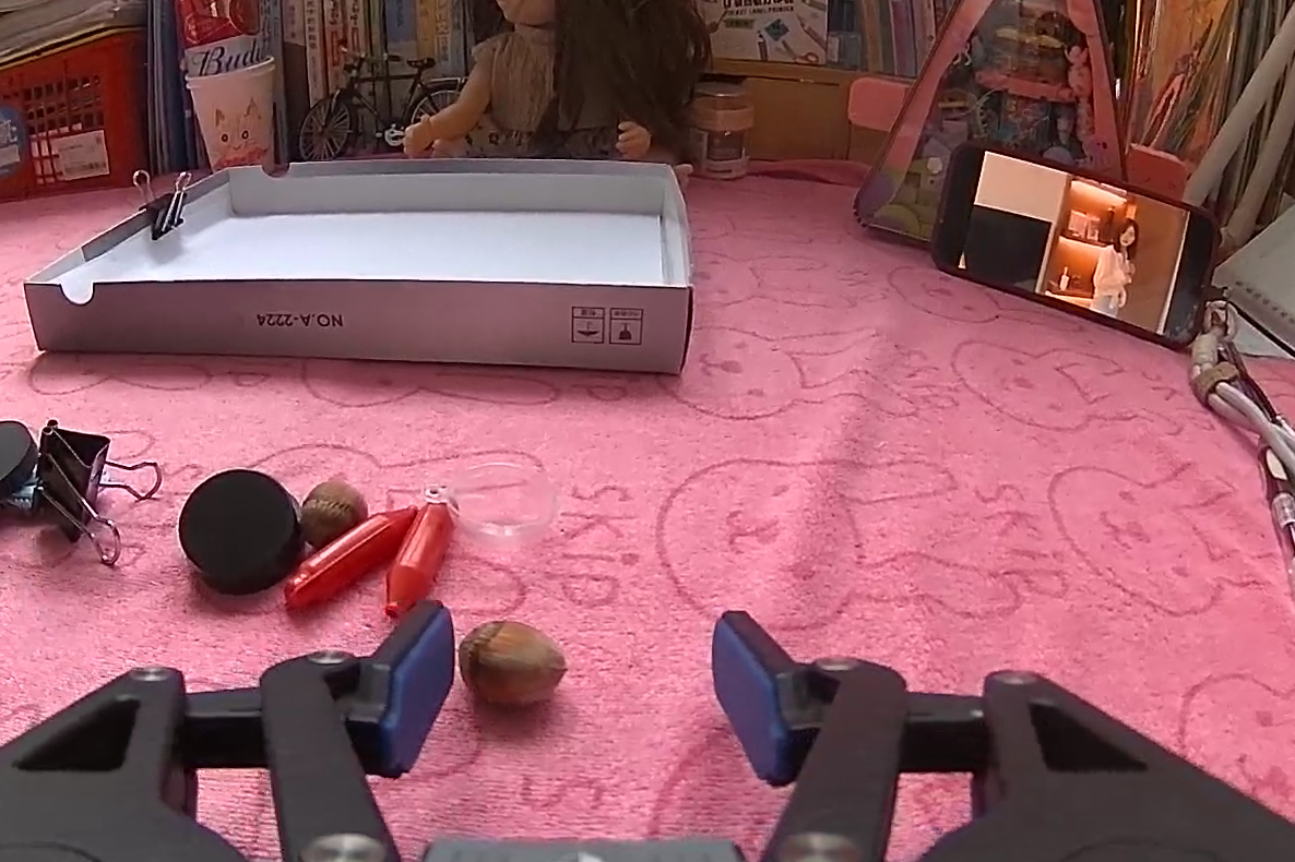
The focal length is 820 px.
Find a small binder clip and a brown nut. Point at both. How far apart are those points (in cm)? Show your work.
Small binder clip: at (166, 212), depth ~ 42.0 cm
Brown nut: at (513, 662), depth ~ 16.6 cm
Difference across the image ~ 28.8 cm
Depth difference = 42.0 - 16.6 = 25.4 cm
Distance = sqrt(difference across the image**2 + depth difference**2) = sqrt(28.8**2 + 25.4**2) = 38.4 cm
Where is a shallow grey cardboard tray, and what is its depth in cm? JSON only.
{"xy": [355, 332], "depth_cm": 30.7}
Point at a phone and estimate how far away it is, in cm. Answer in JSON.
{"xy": [1076, 250], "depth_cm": 38.4}
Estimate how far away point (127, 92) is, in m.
0.612
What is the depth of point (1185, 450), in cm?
26.7
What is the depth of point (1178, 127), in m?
0.530
